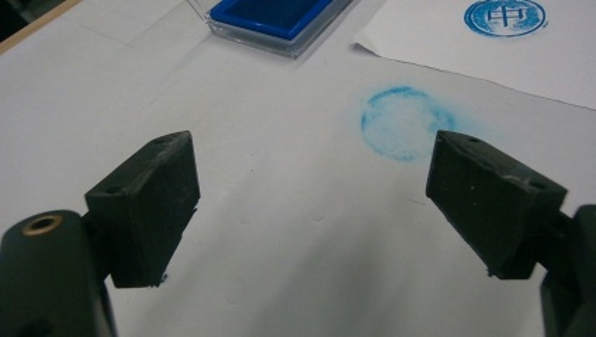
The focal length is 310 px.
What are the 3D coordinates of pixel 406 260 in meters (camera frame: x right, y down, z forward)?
(0.044, 0.037, 0.120)

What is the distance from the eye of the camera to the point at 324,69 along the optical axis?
0.630 ft

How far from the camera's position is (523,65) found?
16.0 cm

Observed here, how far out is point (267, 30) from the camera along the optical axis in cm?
20.4

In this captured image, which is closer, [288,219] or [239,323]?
[239,323]

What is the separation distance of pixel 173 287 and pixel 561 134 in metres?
0.186

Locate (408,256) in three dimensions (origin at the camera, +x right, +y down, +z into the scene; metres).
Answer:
(0.045, 0.035, 0.121)

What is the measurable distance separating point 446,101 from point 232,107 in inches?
4.84

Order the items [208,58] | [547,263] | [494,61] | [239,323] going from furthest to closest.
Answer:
[208,58], [494,61], [239,323], [547,263]

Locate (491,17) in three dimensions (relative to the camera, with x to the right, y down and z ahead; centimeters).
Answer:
(12.0, -9.3, 18.5)

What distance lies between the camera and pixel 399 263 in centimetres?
12.0

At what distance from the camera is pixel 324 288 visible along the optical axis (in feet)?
0.397

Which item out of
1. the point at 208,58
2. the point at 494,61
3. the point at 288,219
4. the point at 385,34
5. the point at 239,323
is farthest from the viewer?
the point at 208,58

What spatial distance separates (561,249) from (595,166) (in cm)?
9.3

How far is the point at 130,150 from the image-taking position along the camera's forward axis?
0.189 m

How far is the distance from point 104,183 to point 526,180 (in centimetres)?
9.7

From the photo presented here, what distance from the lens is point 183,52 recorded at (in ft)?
0.785

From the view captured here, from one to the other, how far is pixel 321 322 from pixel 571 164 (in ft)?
0.401

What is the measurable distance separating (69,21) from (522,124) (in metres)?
0.416

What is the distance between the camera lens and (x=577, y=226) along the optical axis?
62mm

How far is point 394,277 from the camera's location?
0.118 m

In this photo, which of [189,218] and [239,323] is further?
[239,323]

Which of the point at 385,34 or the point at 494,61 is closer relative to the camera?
the point at 494,61
